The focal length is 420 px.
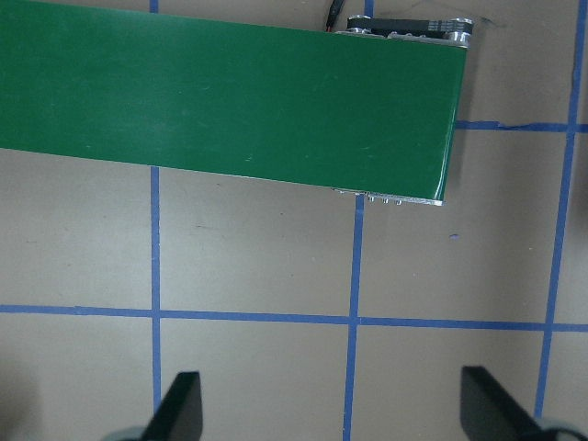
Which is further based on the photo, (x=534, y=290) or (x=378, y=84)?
(x=534, y=290)

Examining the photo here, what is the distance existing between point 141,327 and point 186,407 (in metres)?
0.446

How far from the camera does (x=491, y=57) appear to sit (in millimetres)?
482

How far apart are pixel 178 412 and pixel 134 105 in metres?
0.379

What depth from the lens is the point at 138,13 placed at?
0.421m

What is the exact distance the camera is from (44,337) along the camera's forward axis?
0.537 meters

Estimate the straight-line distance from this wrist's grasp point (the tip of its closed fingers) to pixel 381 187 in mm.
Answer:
295

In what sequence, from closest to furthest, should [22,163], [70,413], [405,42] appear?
1. [405,42]
2. [22,163]
3. [70,413]

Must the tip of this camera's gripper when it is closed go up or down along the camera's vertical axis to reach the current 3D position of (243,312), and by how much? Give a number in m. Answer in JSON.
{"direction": "down", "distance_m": 0.058}

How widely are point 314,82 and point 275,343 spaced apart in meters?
0.315

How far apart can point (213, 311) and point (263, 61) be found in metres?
0.301

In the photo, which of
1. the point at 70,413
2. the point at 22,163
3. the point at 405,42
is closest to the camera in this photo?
the point at 405,42

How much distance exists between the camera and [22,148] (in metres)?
0.435

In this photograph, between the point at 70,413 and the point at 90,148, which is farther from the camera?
the point at 70,413

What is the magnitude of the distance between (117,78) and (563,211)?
0.522m

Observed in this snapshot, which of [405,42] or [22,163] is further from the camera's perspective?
[22,163]

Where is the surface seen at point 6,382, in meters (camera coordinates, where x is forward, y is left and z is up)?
(0.547, 0.380, -0.215)

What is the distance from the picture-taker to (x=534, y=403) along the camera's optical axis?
0.536 metres

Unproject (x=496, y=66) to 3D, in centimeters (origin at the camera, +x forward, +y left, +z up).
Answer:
(48.3, -22.5, 17.3)

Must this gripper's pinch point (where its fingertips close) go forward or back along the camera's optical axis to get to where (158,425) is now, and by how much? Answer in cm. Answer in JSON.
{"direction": "back", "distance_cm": 4.8}

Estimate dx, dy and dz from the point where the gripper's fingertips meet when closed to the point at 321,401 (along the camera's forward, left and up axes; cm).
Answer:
(38.1, -1.7, -17.4)

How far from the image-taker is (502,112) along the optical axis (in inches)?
19.29

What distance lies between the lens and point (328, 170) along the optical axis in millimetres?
431

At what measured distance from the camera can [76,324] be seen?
1.753ft

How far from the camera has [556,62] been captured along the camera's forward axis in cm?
48.2

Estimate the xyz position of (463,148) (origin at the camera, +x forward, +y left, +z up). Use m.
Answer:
(0.496, -0.192, 0.081)

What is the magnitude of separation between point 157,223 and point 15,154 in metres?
0.188
